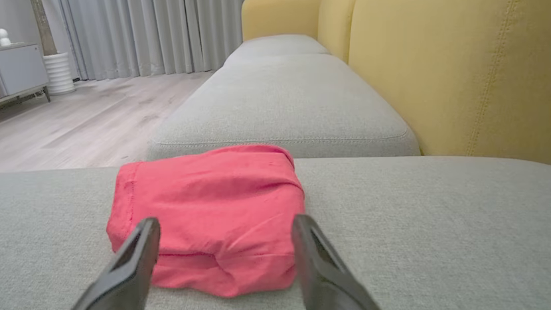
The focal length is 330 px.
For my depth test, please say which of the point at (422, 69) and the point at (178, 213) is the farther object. point at (422, 69)
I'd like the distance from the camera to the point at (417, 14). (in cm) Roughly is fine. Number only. 80
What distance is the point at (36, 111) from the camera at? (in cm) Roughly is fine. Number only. 242
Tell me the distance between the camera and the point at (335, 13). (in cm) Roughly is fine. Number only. 186
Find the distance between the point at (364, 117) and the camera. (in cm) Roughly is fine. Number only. 70
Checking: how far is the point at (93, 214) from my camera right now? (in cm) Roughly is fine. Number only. 33
